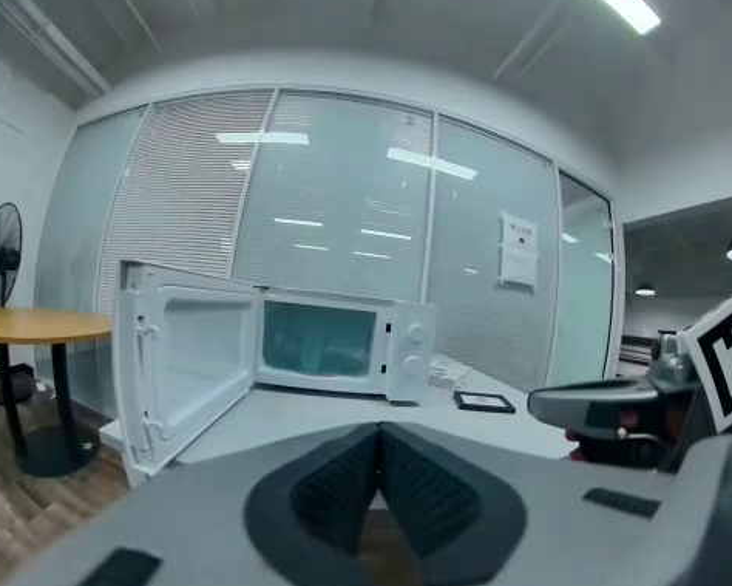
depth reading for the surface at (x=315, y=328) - 0.57 m
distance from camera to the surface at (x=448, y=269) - 1.33 m
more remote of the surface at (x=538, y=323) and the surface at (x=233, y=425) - the surface at (x=538, y=323)
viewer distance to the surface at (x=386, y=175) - 1.31 m
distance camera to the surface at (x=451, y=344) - 1.31 m
